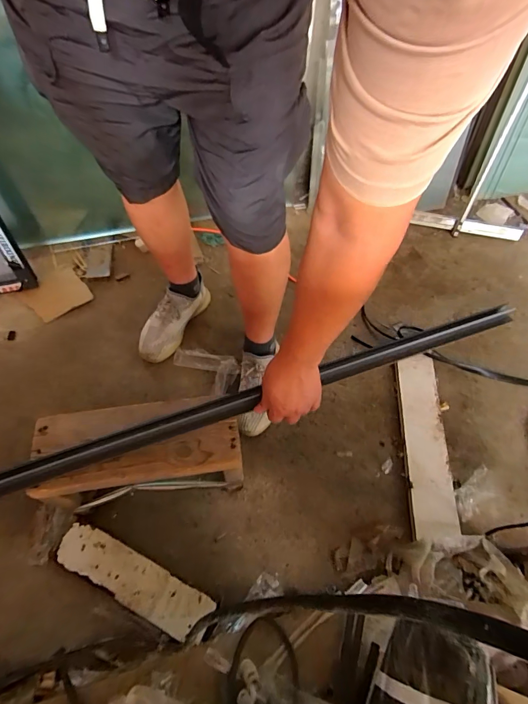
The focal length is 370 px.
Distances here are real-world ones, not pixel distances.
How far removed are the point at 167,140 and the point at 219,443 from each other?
1.782 feet

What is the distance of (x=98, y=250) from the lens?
1203mm

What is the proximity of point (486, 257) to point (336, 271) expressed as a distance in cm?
123.3

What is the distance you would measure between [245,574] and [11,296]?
3.295 ft

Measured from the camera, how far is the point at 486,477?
93.2cm

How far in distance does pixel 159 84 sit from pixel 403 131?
39.4 centimetres

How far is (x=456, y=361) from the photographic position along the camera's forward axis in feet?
3.633

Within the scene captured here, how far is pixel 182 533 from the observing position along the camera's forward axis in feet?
2.725

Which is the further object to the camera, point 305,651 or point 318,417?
point 318,417

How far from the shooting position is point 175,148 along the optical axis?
0.677 m

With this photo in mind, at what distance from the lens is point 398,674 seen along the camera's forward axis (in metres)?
0.450

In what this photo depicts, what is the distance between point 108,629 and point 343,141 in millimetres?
925

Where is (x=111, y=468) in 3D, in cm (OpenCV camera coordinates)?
(-26.0, 19.8, 63.4)

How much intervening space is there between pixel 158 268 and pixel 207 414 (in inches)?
27.26

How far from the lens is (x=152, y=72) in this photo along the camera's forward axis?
0.479m

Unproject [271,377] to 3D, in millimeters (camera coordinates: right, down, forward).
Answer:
(11, 41, 595)

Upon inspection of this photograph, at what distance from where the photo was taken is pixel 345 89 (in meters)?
0.259

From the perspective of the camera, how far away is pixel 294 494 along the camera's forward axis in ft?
2.911

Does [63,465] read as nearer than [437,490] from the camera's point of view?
Yes

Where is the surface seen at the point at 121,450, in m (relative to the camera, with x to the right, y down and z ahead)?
(-0.250, 0.173, 0.650)

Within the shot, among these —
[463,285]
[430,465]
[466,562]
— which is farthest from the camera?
[463,285]

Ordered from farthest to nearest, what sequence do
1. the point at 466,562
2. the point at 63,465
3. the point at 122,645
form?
the point at 466,562
the point at 122,645
the point at 63,465

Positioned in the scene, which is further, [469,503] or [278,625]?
[469,503]
